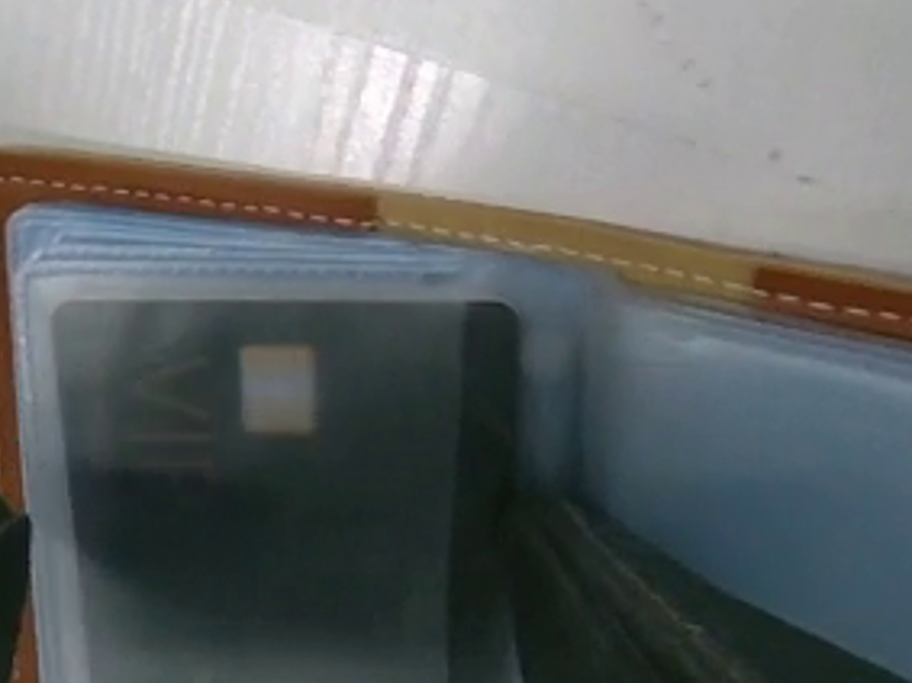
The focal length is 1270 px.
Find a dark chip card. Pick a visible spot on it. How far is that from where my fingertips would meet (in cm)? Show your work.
Where the fingertips would meet: at (267, 516), depth ≈ 14.9 cm
Dark chip card: at (285, 465), depth ≈ 14.9 cm
Ahead = object depth − fingertip depth = 14.9 − 14.9 = 0.0 cm
Right of the fingertips ≈ 0.2 cm
Down from the fingertips ≈ -0.6 cm
Distance = √(ahead² + right² + down²) = √(0.0² + 0.2² + (-0.6)²) = 0.6 cm
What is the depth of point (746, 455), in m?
0.135
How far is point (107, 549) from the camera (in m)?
0.159
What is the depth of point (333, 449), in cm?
14.7
